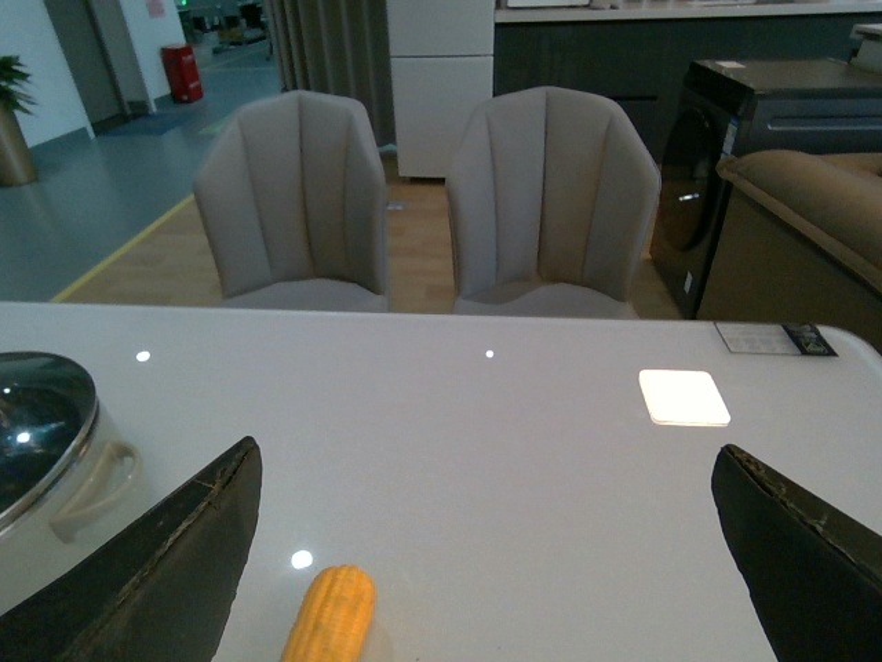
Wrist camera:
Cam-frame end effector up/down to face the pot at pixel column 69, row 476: Down.
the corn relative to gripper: Left 8.2 centimeters, down 28.2 centimeters and forward 14.6 centimeters.
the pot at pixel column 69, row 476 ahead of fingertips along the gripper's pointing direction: 19.6 centimeters.
